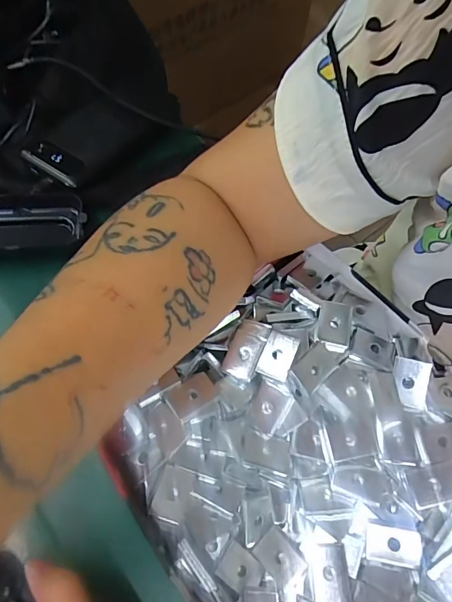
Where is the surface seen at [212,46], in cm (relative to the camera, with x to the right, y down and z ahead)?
(-2.6, -47.3, 78.1)

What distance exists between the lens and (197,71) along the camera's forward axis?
83.3cm

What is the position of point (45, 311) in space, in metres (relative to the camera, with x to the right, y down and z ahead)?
(-0.069, 0.004, 0.161)

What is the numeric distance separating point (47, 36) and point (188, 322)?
39.8 cm

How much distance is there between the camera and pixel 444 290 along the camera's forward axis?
25.4cm

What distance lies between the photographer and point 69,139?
40.4 cm

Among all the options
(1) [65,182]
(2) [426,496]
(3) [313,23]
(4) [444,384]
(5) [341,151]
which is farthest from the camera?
(3) [313,23]

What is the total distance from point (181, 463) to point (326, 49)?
232 millimetres

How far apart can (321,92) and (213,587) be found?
0.836ft

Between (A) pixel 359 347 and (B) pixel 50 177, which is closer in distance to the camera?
(A) pixel 359 347

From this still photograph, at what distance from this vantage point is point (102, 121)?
40.9 cm

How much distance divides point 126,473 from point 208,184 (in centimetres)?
17.2

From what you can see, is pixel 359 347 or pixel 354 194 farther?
pixel 359 347

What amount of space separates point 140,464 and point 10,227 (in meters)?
0.247

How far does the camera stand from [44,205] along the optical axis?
0.374 meters

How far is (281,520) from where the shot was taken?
0.252 m

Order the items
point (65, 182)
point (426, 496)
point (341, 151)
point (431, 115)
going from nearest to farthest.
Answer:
point (431, 115)
point (341, 151)
point (426, 496)
point (65, 182)

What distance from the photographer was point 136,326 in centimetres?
17.1

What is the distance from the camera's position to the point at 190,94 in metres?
0.883

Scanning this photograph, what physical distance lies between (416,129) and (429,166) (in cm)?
2.6

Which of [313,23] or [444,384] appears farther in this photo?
[313,23]

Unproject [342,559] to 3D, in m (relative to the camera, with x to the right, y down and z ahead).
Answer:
(0.063, 0.141, 0.230)

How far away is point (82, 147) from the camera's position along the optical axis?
0.403m
